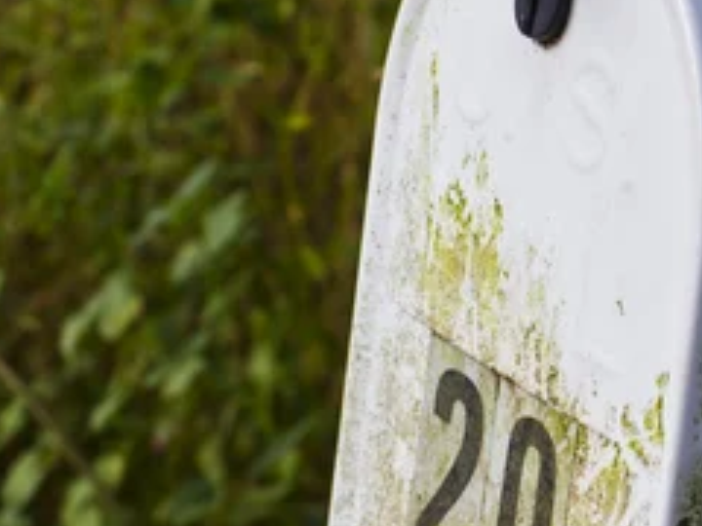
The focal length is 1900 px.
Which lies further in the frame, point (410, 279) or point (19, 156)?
point (19, 156)

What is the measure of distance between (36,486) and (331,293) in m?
0.50

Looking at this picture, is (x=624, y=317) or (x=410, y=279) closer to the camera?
(x=624, y=317)

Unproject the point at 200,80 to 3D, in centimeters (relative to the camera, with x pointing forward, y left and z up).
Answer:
(261, 20, 25)

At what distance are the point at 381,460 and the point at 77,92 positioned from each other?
1.53 m

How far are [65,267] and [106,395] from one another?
39cm

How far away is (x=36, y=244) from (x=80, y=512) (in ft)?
2.48

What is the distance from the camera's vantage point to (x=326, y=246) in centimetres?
266

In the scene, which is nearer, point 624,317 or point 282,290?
point 624,317

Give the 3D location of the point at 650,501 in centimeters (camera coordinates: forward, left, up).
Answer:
(100, -16, -13)

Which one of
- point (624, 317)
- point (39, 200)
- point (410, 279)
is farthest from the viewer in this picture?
point (39, 200)

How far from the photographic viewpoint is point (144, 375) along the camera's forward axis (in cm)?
239

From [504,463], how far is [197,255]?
1114 mm

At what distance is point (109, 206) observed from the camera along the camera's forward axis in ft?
8.57

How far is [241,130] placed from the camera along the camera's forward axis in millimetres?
2784

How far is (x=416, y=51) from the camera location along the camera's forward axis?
128 centimetres

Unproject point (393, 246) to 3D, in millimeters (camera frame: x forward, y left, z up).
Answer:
(1306, -29, 11)

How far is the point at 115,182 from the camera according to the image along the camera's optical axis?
262cm

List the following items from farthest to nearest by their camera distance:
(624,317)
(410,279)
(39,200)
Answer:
1. (39,200)
2. (410,279)
3. (624,317)

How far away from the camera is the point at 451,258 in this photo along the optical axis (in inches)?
48.4

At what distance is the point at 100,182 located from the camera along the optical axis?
2.64 meters

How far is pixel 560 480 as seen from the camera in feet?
3.62

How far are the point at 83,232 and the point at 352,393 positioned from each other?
1.39 m
